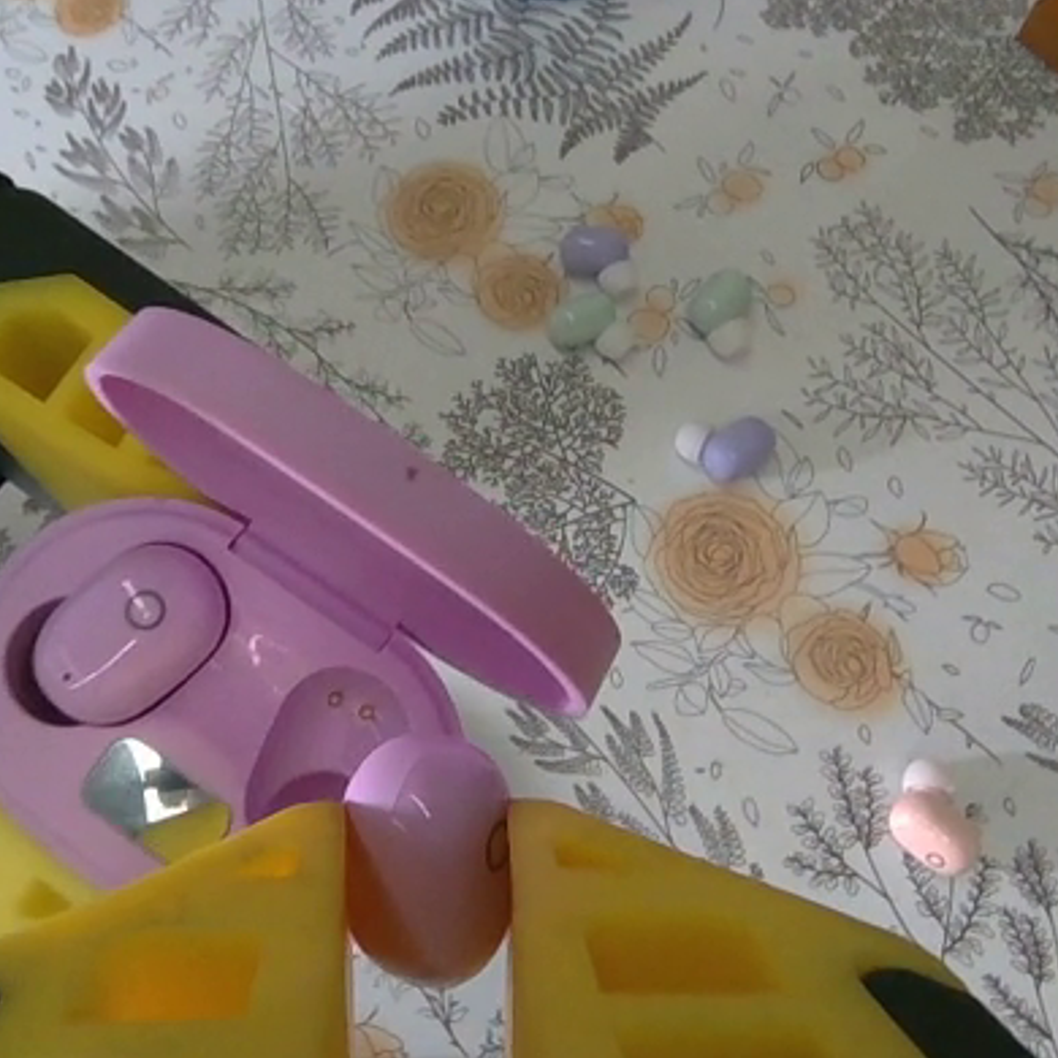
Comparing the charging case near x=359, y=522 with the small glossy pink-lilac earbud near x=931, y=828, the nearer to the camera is the charging case.
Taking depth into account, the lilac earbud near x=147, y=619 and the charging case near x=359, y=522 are 3 centimeters apart.
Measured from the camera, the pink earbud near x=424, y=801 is 9 centimeters away.
